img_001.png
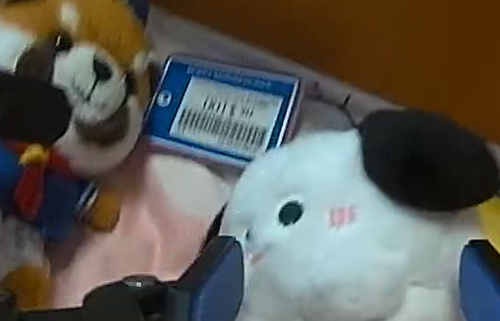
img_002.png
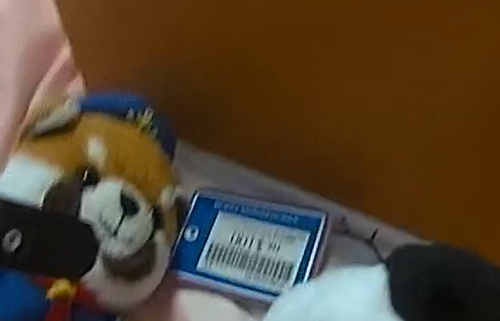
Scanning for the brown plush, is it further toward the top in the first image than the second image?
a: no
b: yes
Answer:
b
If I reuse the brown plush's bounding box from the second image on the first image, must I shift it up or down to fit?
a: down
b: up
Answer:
b
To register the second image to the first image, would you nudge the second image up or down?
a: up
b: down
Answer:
a
